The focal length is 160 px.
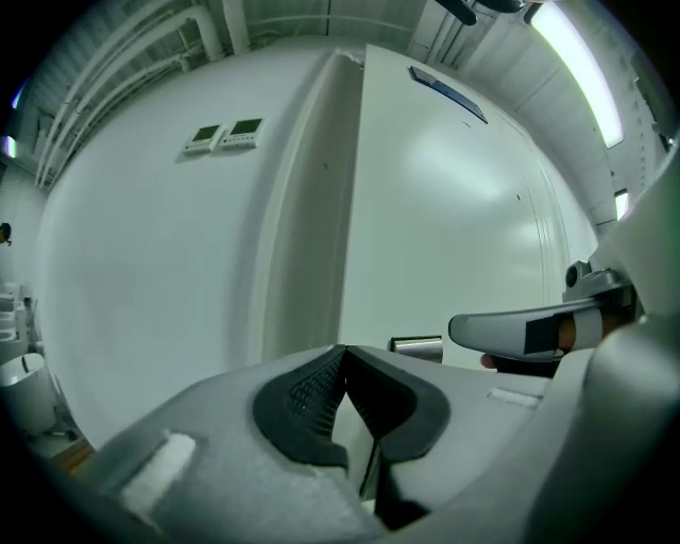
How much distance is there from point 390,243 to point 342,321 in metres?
0.093

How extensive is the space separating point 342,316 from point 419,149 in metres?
0.251

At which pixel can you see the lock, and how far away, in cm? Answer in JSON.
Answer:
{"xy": [415, 345], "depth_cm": 15.3}

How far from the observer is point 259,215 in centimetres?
21.2

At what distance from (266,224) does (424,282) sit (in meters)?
0.214

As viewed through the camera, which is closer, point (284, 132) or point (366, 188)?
point (366, 188)

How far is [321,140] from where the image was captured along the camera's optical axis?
23.4 centimetres

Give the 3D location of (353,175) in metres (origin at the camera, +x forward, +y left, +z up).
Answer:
(0.168, -0.012, 0.105)

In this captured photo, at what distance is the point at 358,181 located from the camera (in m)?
0.165

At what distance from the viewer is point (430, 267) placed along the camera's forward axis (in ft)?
0.558

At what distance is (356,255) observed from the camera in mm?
155

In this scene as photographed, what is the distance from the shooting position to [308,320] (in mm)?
192

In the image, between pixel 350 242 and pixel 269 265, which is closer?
pixel 350 242

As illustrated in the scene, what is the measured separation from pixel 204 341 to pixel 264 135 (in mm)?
368

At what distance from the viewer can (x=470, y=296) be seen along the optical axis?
0.178 m

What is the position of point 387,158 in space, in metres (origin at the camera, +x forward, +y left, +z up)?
(0.177, -0.056, 0.139)

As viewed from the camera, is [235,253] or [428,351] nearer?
[428,351]

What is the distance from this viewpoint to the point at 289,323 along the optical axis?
18.9 centimetres
